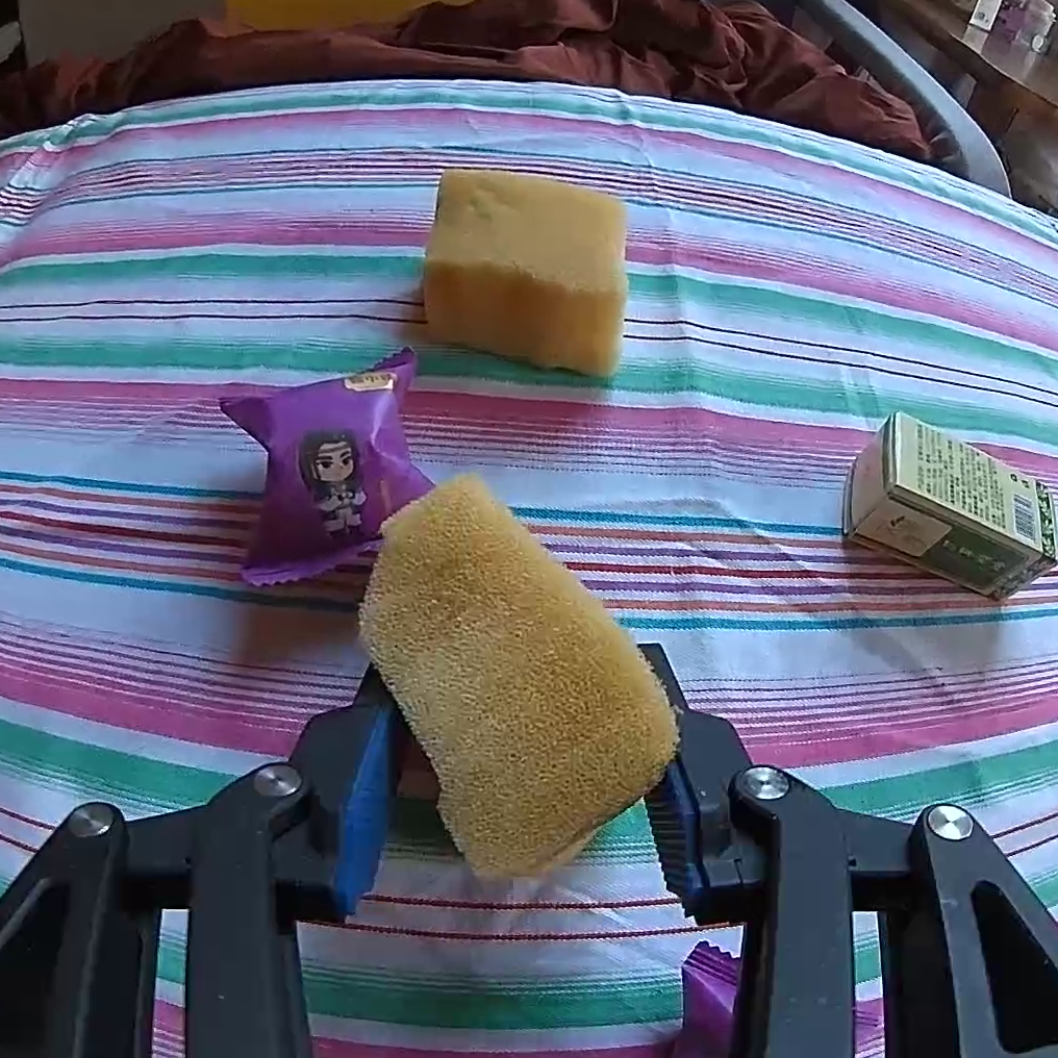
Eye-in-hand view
Would a line sliding down from the top of the photo reach the tilted yellow sponge before the purple snack packet at 331,480? -> no
Moving at the same steady speed straight from the camera, which could the gripper reach first, the purple snack packet at 331,480 or the tilted yellow sponge? -> the tilted yellow sponge
Cutting a strip off one side of this photo to lose the tilted yellow sponge but keep the purple snack packet at 331,480, which side should I cut, left or right? -> right
If the tilted yellow sponge tows the purple snack packet at 331,480 behind it, which way is the pair heading in the image, left or right? -> right
